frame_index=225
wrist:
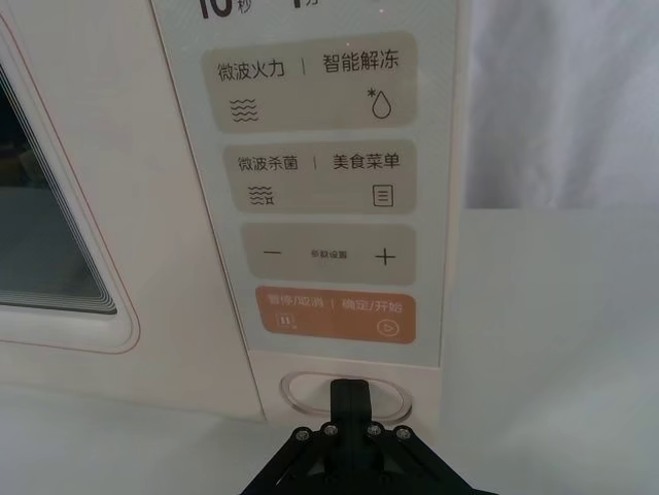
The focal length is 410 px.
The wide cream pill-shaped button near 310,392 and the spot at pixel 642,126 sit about 16.9 inches from each other.
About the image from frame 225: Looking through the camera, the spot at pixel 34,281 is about 7.5 inches away.
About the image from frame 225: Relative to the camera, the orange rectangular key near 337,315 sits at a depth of 5.9 inches.
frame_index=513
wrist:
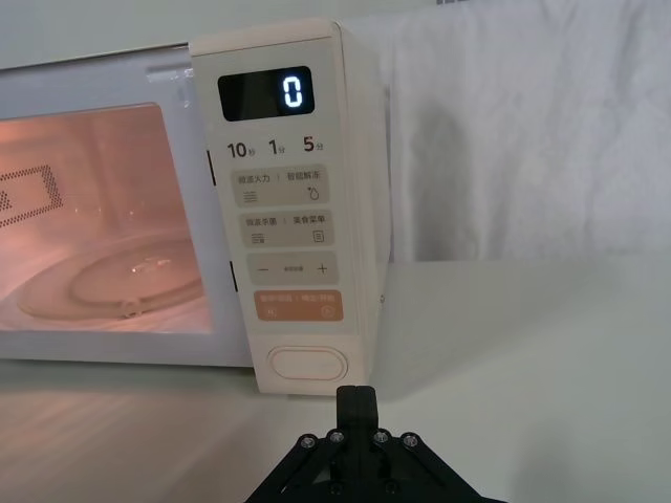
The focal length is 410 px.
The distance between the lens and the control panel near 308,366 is 11.4 inches.
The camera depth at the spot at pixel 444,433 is 10.8 inches.
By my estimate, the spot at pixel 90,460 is 10.9 inches from the camera.
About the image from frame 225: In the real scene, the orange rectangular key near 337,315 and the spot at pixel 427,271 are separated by 1.5 inches, point to point.
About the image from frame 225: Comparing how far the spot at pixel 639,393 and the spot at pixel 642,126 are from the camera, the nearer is the spot at pixel 639,393.
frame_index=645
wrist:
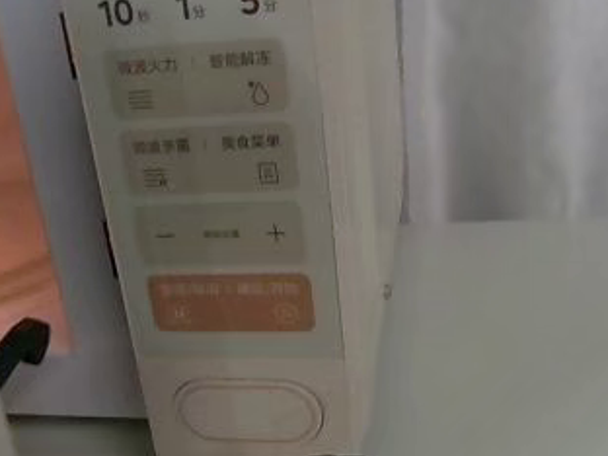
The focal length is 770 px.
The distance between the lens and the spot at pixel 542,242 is 19.5 inches.
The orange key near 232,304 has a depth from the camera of 10.6 inches.
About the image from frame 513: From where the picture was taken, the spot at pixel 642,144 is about 19.9 inches away.
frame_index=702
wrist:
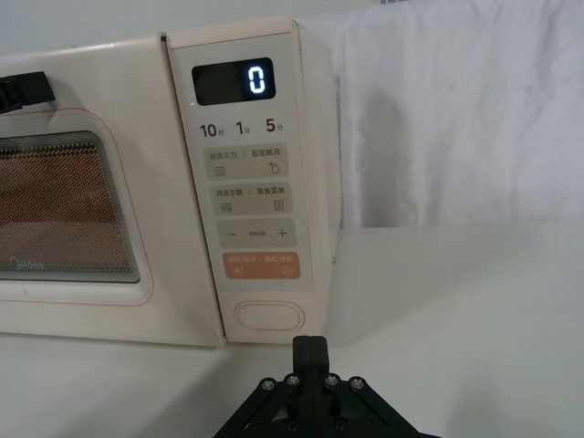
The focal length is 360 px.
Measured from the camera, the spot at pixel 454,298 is 14.0 inches away.
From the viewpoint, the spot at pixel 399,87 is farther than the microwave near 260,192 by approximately 11.1 inches.
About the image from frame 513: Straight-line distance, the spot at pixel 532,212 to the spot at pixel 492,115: 5.6 inches.
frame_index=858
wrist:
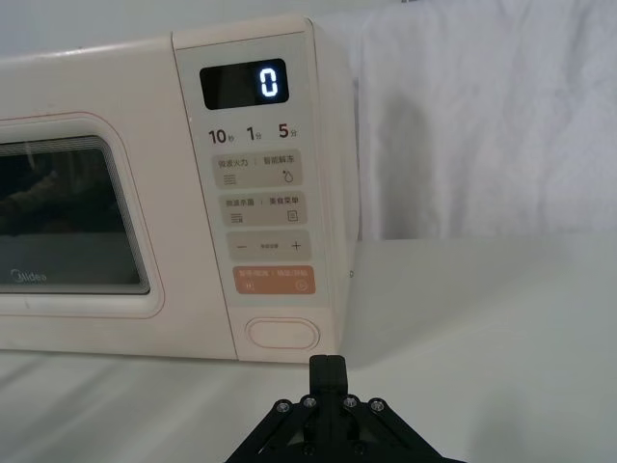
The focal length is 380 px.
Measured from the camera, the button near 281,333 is 11.3 inches away.
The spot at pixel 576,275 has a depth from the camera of 15.8 inches.
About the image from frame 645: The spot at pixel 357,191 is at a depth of 11.5 inches.
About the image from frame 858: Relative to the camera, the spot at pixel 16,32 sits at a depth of 27.7 inches.
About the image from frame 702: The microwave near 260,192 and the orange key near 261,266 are 2.3 inches apart.
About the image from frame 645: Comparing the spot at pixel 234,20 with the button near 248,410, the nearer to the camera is the spot at pixel 234,20.
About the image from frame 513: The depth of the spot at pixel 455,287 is 18.2 inches.
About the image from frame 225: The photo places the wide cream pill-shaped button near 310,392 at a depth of 7.0 inches.
